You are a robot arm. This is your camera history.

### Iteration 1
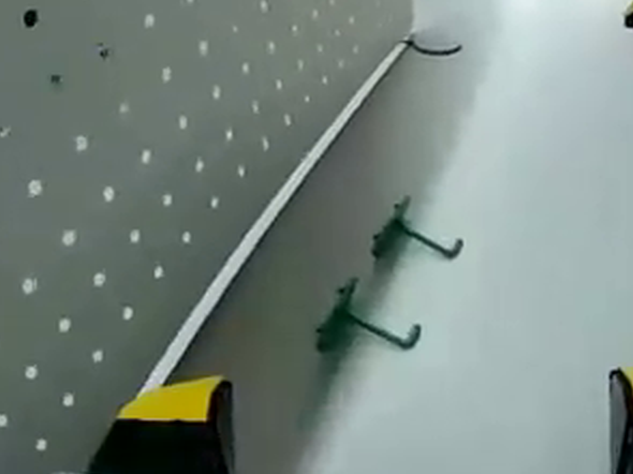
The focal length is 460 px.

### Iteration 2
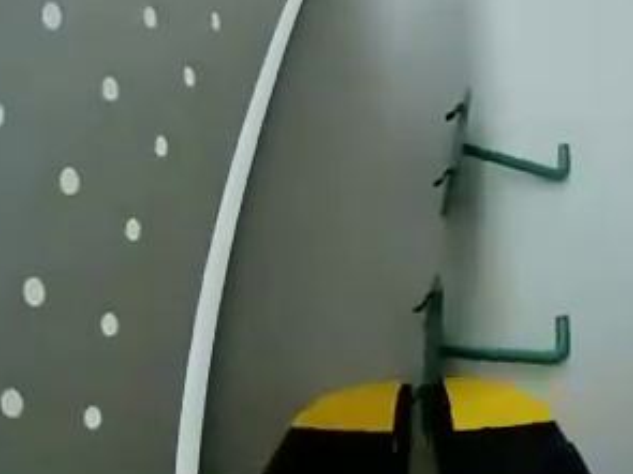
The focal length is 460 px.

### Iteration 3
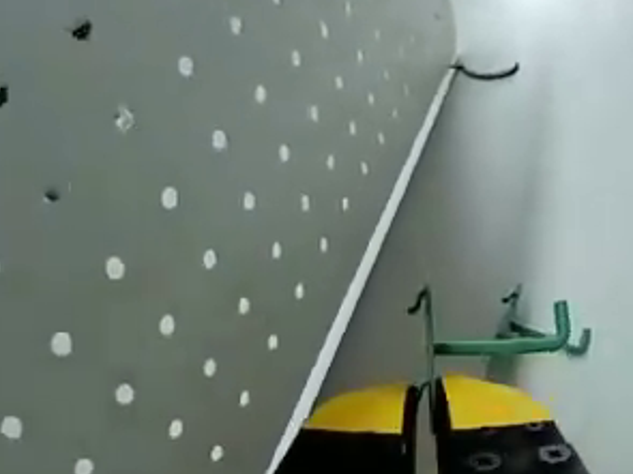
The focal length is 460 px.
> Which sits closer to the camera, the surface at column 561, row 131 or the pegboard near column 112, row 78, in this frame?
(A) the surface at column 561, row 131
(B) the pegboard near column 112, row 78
B
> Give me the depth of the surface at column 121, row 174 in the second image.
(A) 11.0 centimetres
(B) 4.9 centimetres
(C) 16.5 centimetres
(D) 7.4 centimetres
A
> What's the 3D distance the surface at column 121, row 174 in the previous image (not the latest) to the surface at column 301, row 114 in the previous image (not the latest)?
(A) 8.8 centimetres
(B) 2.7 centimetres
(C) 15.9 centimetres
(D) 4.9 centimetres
A
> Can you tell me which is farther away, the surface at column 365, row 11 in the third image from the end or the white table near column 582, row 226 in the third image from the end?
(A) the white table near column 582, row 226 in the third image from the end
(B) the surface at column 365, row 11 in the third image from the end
B
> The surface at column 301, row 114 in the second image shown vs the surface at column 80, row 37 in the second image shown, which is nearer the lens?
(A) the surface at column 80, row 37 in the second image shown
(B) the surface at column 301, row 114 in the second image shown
A
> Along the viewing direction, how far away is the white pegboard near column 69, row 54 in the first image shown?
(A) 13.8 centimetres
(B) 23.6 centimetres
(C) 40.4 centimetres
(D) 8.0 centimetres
A
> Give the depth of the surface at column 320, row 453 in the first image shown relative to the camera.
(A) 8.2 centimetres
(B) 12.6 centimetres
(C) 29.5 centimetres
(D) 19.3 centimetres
D
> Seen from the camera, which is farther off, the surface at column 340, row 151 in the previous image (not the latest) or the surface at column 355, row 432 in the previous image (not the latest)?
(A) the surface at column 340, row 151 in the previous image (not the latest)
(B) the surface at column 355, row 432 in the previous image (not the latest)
A
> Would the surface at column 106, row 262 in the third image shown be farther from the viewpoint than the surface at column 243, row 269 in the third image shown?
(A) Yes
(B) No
B
